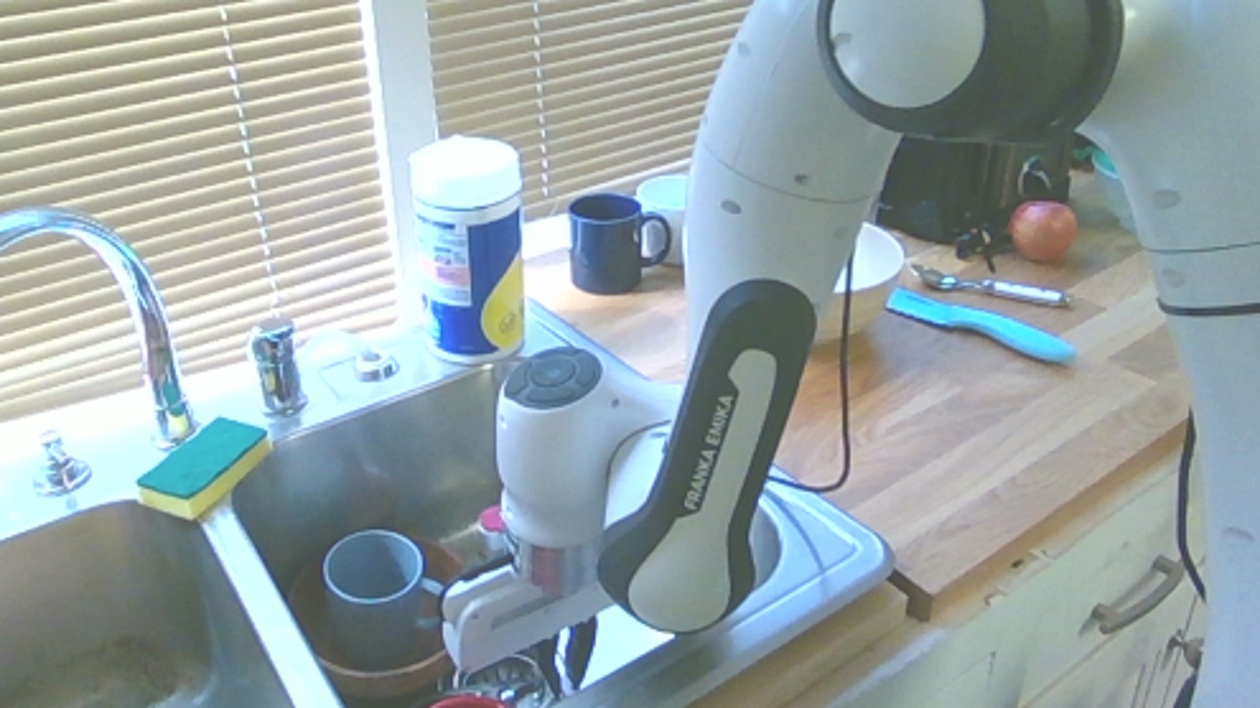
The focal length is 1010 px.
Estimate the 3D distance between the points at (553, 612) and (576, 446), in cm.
18.8
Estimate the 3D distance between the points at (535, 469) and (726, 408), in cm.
19.7
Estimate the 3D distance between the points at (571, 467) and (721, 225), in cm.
24.1
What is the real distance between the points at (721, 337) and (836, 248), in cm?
8.3
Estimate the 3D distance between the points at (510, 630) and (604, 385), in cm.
23.0
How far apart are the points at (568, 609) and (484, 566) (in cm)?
14.6
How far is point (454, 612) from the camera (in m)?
0.755
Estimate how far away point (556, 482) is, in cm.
69.5
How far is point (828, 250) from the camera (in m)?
0.542
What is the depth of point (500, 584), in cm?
76.1
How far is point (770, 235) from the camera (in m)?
0.524
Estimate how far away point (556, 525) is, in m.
0.720
